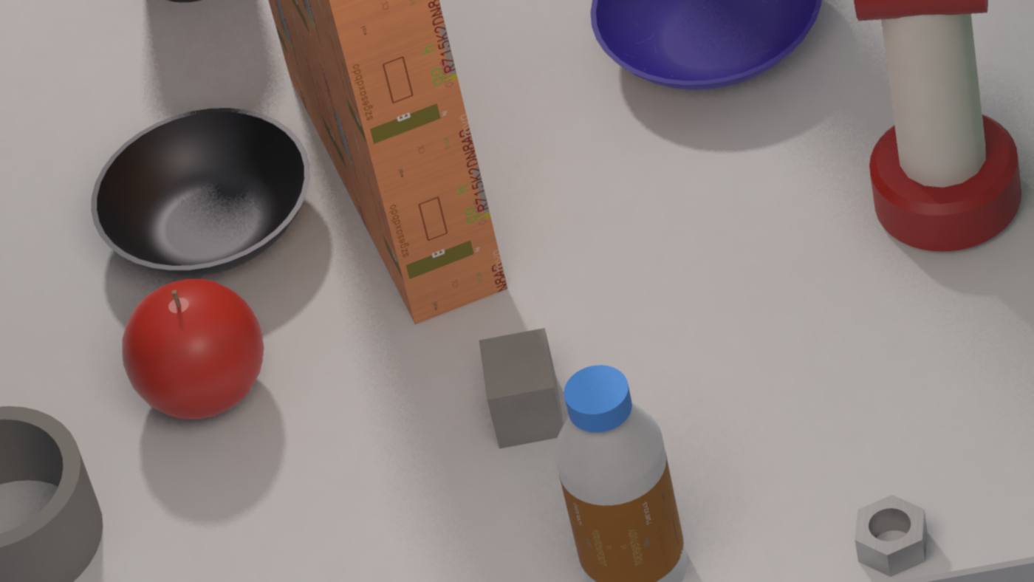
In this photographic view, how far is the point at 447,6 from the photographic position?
226.2cm

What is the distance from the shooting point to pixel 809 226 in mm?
2105

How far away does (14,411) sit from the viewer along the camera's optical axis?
2.040m

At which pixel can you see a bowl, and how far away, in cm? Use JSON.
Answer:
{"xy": [201, 191], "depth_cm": 218.8}

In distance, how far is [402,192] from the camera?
2035 millimetres

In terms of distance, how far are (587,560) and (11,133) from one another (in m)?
0.488

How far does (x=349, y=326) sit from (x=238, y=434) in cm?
8.7

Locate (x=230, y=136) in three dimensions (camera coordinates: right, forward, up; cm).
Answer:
(-15.4, 219.1, 8.3)

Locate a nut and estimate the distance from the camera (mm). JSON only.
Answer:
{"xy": [886, 521], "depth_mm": 1956}

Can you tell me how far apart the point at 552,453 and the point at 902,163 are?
23.4cm

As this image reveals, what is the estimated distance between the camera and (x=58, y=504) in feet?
6.540

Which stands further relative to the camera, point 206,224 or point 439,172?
point 206,224

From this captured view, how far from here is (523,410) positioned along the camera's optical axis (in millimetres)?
2017

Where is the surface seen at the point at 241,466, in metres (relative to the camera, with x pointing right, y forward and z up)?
(-0.139, 2.056, -0.088)

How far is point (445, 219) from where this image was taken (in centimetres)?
205.9

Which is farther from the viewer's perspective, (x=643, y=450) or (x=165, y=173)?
(x=165, y=173)

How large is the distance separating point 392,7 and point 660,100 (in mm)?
273

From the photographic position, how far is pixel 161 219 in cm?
217.8

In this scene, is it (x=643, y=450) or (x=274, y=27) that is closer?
(x=643, y=450)
